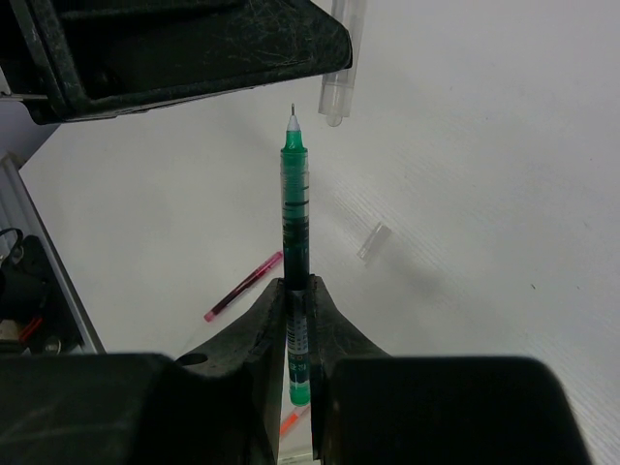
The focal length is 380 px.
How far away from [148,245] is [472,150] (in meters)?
0.39

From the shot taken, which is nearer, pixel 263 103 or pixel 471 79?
pixel 471 79

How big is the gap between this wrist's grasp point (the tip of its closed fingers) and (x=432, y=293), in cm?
22.6

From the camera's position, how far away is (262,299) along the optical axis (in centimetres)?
11.4

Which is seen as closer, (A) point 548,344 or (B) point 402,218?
(A) point 548,344

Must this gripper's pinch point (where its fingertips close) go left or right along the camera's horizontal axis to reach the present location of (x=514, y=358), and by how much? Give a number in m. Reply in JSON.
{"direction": "right", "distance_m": 0.024}

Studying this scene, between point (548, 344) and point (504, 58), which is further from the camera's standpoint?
point (504, 58)

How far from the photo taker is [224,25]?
4.32 inches

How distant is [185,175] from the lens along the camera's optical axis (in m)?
0.49

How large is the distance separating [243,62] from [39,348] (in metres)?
0.54

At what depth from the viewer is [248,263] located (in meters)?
0.42

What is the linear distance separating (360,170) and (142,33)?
310 millimetres

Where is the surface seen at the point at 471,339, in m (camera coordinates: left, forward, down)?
(-0.134, 0.321, 0.088)

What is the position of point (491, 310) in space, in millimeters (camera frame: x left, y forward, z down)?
(-152, 321, 63)

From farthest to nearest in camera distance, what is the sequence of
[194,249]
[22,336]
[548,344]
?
[22,336] > [194,249] > [548,344]

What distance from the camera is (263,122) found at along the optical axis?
0.47 metres

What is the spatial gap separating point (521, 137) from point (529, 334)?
178mm

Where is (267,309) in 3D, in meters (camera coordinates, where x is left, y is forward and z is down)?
(0.012, 0.107, 0.021)

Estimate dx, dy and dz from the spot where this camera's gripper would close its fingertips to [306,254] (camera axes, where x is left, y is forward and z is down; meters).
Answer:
(-0.003, -0.006, -0.012)

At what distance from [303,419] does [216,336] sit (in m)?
0.30

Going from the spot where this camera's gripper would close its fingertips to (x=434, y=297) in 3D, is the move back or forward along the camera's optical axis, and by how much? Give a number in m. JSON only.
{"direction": "forward", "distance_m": 0.191}

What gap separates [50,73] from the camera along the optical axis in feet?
0.32

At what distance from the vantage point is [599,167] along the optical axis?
32.3 centimetres

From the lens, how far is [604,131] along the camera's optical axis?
329 mm

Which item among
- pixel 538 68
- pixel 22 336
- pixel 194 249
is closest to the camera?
pixel 538 68

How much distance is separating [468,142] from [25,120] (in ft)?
2.20

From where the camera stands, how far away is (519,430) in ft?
0.10
